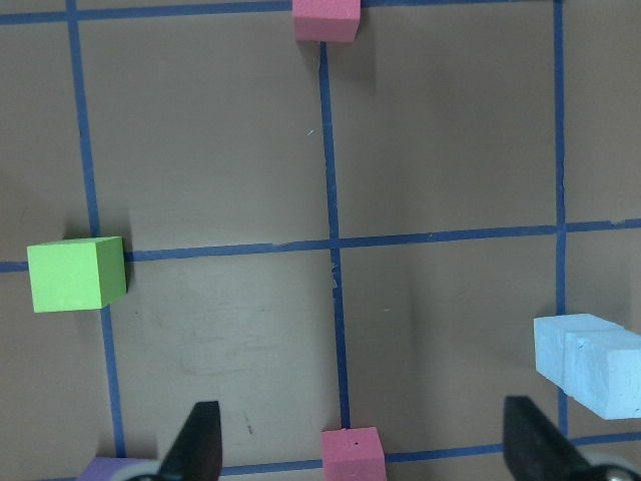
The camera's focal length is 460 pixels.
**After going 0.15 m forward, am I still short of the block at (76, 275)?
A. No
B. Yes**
B.

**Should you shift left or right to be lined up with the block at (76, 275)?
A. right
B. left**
B.

